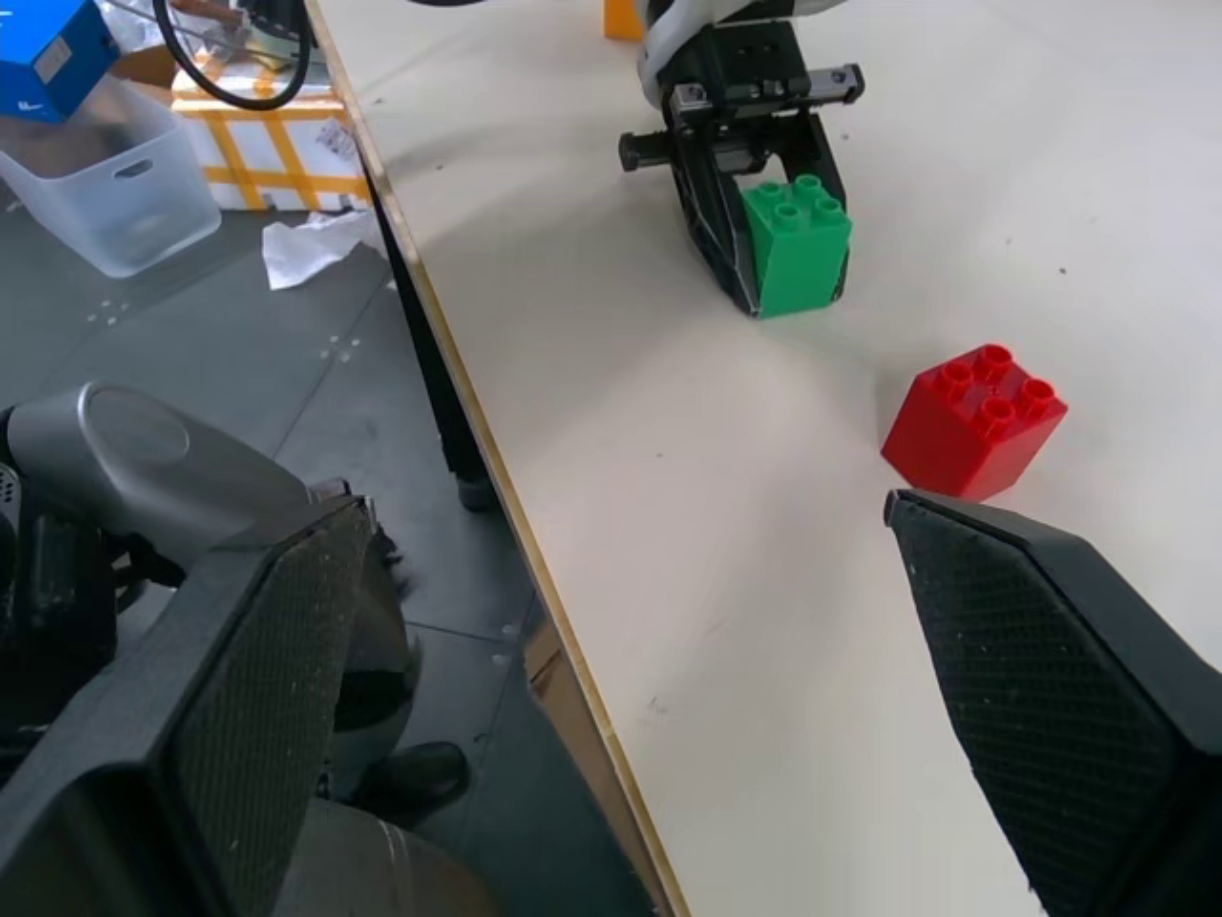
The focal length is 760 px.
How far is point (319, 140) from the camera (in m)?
1.32
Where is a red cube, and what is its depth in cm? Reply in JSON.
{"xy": [974, 421], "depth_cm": 21.0}
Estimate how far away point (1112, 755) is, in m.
0.06
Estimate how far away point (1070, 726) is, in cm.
6.7
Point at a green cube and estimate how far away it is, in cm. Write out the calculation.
Position in the image: (799, 224)
Opposite edges: (793, 182), (810, 308)
Size in the image = sqrt((810 - 793)^2 + (308 - 182)^2) = 127 px
Physical size ≈ 4.7 cm
Depth = focal length * physical size / size in the image = 760 * 4.7 / 127 = 28.1 cm
